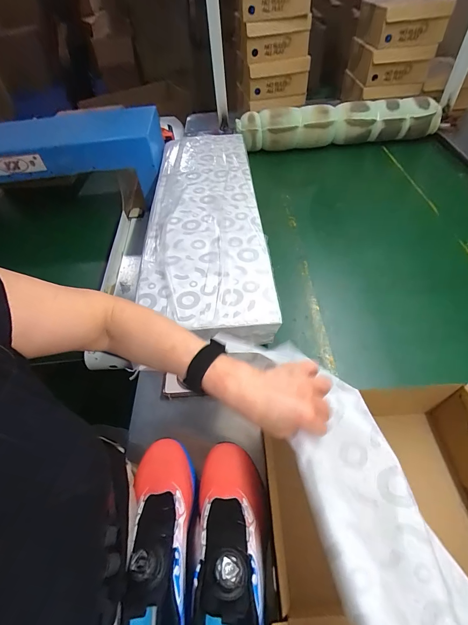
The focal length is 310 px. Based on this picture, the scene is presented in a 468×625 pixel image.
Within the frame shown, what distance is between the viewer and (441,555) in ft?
1.173

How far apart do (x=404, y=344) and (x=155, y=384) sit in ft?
1.966

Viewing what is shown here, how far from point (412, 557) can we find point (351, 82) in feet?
5.942

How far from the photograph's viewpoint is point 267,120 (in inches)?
47.27

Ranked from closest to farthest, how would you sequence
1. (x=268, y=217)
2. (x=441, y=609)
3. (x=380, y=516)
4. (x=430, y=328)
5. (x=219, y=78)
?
(x=441, y=609)
(x=380, y=516)
(x=430, y=328)
(x=268, y=217)
(x=219, y=78)

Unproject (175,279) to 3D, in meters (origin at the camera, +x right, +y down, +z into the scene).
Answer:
(-0.125, -0.071, 0.669)

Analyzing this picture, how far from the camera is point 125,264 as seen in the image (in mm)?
970

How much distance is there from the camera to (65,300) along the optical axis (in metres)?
0.334

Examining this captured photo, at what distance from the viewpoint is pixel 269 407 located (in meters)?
0.331

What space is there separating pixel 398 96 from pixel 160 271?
4.469ft

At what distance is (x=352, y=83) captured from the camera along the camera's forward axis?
1.471 metres

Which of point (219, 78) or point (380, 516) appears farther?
point (219, 78)

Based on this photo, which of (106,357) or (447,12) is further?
(447,12)

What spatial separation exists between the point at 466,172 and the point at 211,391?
1.303 meters

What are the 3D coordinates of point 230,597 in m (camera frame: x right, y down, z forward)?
(-0.004, 0.293, 0.320)

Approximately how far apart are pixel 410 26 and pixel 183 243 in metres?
1.313

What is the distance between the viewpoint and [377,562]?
0.340 metres

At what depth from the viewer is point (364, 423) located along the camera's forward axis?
44.0 centimetres

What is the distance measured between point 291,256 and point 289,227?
0.433ft

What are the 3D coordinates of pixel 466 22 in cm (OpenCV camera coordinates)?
(97.5, -121.4, 130.4)

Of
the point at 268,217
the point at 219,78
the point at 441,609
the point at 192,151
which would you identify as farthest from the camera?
the point at 219,78

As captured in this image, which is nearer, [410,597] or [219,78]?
[410,597]

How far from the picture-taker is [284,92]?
1246 millimetres
